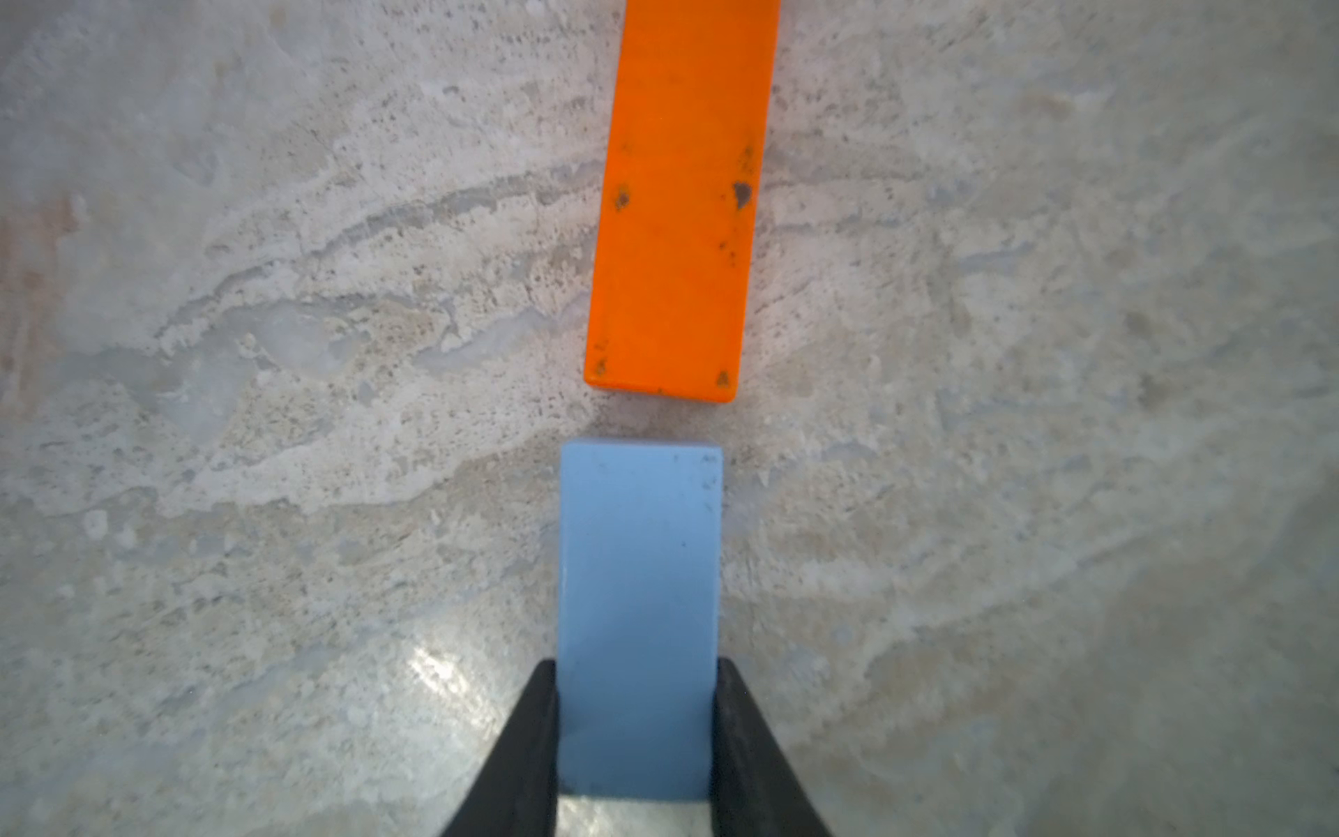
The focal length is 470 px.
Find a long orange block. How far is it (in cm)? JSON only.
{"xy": [681, 194], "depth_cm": 8.7}
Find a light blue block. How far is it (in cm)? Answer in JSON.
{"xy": [641, 552], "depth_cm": 8.5}
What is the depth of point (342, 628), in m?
0.100
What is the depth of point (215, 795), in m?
0.100
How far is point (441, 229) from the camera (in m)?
0.102
